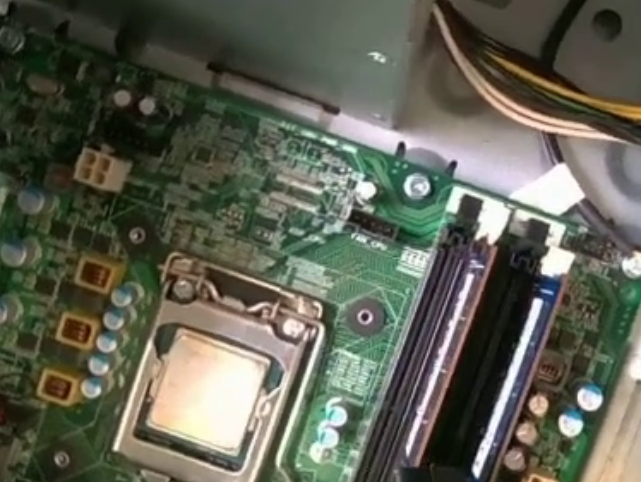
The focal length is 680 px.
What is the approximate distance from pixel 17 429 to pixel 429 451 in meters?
0.13

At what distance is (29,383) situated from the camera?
218mm

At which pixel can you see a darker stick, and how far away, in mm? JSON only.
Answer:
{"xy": [443, 361], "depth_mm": 188}

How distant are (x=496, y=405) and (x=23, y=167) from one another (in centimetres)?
16.1

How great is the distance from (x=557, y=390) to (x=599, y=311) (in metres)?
0.03

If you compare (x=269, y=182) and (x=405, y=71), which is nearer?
(x=405, y=71)

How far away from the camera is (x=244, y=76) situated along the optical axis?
21.8 centimetres

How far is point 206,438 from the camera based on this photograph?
0.21 metres

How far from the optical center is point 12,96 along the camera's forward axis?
21.8 centimetres

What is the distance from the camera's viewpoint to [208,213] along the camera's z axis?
21.4 centimetres

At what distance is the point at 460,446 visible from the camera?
0.20 m

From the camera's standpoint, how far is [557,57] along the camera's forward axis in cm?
21.6

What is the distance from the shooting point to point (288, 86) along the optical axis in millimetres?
210

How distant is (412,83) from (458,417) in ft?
0.35

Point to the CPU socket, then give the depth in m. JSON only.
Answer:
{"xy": [206, 393], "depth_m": 0.208}

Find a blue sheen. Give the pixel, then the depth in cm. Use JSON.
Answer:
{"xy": [515, 371], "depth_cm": 19.3}

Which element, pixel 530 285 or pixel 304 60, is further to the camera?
pixel 530 285

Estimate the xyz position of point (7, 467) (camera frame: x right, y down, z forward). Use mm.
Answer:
(-99, 72, 218)

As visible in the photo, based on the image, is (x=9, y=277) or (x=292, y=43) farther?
(x=9, y=277)

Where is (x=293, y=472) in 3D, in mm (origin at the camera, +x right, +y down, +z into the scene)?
(-8, 73, 211)
